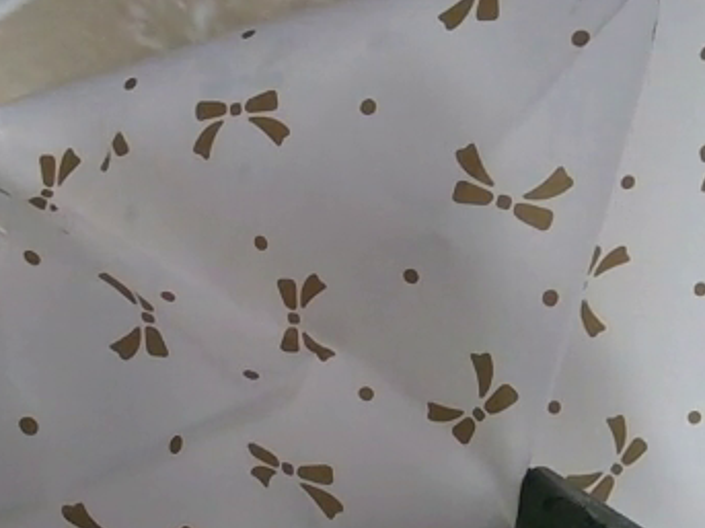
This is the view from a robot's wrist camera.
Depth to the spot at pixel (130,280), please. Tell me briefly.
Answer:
The spot at pixel (130,280) sits about 0.133 meters away.
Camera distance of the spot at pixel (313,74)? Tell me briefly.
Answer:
0.147 meters or so.
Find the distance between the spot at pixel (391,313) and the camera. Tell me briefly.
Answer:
About 0.142 meters.
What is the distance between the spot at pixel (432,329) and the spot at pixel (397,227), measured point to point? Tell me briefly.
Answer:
0.017 meters or so.
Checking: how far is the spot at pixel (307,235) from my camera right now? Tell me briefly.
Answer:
Looks like 0.143 meters.
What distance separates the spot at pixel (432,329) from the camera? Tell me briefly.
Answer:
I'd say 0.143 meters.
